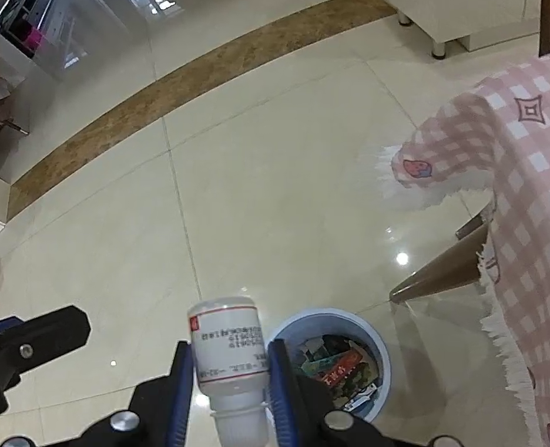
pixel (21,62) camera depth	220 centimeters
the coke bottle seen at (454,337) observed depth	no coke bottle in this image
Distance (pixel (208,98), pixel (235,23))	50 centimeters
